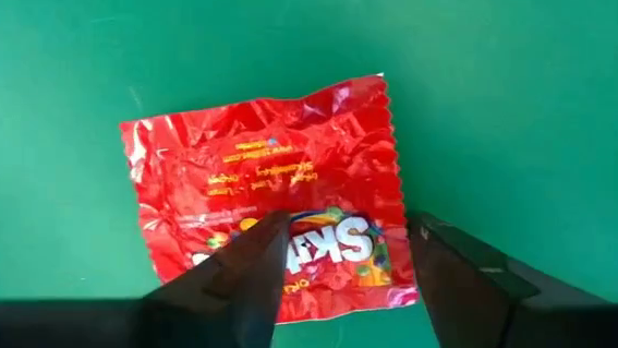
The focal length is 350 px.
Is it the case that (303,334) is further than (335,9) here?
Yes

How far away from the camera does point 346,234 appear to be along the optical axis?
98 mm

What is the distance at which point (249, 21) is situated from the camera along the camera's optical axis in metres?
0.092

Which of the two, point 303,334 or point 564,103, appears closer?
point 564,103

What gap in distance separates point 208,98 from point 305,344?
0.274 feet

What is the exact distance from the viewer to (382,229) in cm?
9.8

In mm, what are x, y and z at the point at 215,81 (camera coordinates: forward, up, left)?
(97, 25, 26)

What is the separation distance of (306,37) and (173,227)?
0.210ft

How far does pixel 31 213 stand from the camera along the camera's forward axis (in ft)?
0.353

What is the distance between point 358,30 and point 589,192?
0.079 m

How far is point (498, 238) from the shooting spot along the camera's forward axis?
4.06 inches

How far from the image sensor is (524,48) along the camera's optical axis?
8.9 centimetres

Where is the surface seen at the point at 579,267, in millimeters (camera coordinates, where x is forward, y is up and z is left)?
(104, -28, -81)

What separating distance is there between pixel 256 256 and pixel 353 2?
0.217 ft

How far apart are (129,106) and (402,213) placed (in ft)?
0.269

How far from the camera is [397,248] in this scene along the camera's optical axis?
99mm

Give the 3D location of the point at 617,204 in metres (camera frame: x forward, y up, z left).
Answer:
(0.098, -0.009, -0.087)

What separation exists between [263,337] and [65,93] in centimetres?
8.6

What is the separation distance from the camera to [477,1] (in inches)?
3.40

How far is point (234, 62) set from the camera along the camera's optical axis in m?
0.095
